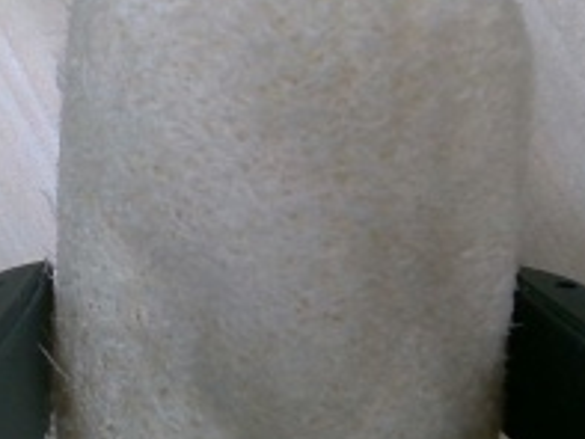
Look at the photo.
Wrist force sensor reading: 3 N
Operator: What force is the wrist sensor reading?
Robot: 3 N
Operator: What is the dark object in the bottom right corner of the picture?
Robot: A gripper finger
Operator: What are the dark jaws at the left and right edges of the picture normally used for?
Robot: They are used to grip and hold objects.
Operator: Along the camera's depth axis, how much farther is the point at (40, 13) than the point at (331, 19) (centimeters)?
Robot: roughly 6.6cm
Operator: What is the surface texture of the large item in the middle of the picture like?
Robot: Fuzzy and fibrous
